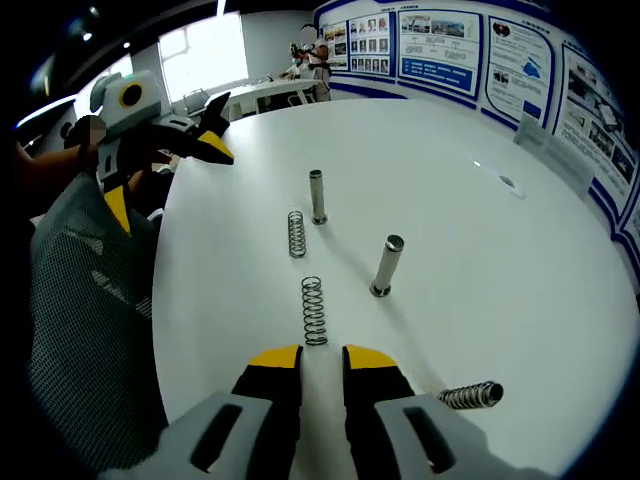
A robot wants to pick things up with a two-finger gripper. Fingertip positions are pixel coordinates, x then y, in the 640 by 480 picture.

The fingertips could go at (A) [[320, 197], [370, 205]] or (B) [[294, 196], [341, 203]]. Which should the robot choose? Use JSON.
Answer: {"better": "B", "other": "finger_hits_object"}

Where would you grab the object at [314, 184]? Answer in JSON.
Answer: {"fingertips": [[293, 195], [343, 205]]}

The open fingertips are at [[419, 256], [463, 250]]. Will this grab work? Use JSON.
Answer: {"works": false, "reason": "misses"}

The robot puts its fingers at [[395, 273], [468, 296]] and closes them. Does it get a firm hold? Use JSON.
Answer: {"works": false, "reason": "finger_hits_object"}

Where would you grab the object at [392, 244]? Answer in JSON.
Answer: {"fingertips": [[355, 276], [413, 263]]}

